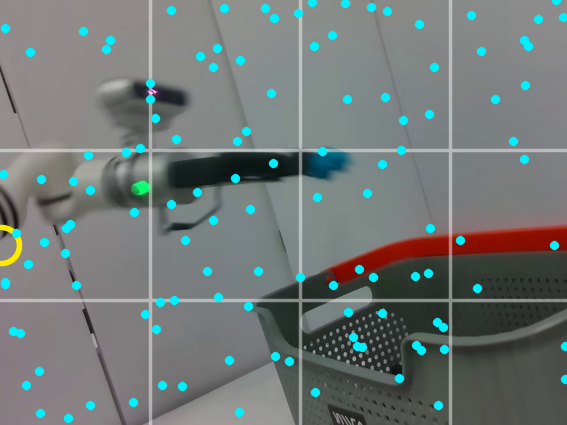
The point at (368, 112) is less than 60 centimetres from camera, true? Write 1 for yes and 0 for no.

0

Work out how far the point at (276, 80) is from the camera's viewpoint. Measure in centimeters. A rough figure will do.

Roughly 93 centimetres

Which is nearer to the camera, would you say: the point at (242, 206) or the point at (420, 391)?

The point at (420, 391)

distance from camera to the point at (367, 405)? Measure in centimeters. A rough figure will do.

Roughly 42 centimetres

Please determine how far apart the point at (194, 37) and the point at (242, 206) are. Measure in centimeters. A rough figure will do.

Roughly 33 centimetres

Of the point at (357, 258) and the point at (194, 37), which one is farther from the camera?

The point at (194, 37)

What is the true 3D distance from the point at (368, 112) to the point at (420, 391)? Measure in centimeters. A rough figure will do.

Roughly 48 centimetres

